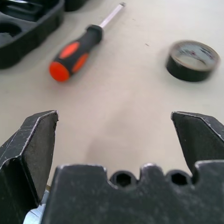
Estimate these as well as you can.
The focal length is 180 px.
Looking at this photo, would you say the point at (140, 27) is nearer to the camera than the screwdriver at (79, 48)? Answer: no
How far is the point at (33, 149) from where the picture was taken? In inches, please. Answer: Approximately 2.6 in.
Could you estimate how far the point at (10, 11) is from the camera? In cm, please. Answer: 23.6 cm, roughly.
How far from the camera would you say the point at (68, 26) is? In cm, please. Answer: Somewhere near 24.5 cm.
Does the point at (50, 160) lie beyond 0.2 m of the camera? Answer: no
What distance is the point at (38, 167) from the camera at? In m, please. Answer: Close to 0.068 m.
